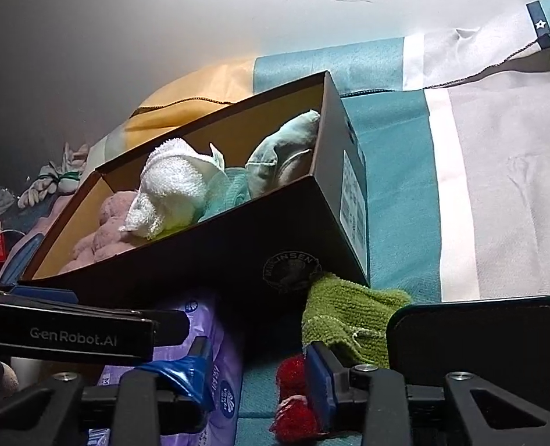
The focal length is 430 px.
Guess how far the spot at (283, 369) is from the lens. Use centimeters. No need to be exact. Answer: 27 centimeters
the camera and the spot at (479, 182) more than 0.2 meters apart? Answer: yes
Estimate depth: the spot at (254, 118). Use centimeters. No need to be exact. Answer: 46 centimeters
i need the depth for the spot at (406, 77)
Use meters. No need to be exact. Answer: 0.55 meters
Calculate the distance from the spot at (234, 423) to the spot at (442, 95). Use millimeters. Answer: 421 millimeters
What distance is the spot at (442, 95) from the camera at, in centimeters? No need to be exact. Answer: 48 centimeters
